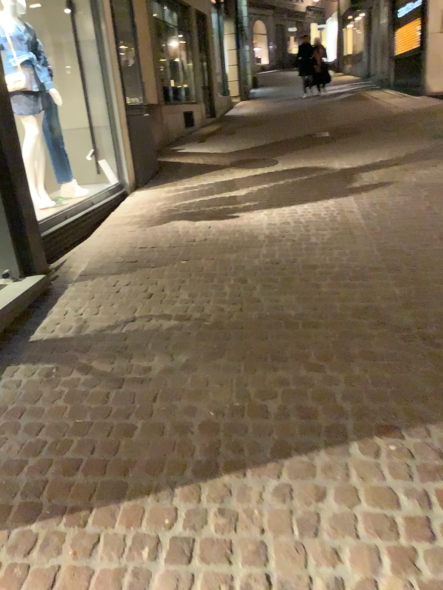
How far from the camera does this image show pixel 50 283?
11.7 feet

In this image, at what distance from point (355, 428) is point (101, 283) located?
217cm

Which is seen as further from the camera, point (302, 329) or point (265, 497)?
point (302, 329)

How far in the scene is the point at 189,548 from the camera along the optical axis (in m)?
1.49

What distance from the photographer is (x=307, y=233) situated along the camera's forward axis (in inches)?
163

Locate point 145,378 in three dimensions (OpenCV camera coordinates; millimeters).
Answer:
(-360, 429, 2350)

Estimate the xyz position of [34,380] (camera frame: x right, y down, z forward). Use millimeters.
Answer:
(-908, 449, 2398)

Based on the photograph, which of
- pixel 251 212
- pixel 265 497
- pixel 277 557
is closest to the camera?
pixel 277 557

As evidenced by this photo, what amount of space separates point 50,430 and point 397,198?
3.90 m

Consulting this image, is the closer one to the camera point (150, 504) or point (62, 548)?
point (62, 548)

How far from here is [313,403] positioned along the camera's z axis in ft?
6.78

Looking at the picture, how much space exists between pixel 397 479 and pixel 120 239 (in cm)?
327

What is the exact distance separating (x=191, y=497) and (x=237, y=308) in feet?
4.65

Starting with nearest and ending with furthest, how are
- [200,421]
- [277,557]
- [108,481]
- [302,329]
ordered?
[277,557] < [108,481] < [200,421] < [302,329]

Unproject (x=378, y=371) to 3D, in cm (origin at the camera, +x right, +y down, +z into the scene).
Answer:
(72, 38, 224)

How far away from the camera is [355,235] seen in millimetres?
3973

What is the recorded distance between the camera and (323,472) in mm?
1717

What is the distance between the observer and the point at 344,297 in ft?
9.72

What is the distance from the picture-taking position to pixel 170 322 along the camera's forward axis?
9.36 ft

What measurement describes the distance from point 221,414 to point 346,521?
26.8 inches

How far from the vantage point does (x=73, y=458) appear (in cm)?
189

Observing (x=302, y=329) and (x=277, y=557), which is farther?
(x=302, y=329)

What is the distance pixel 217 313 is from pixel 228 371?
618 millimetres
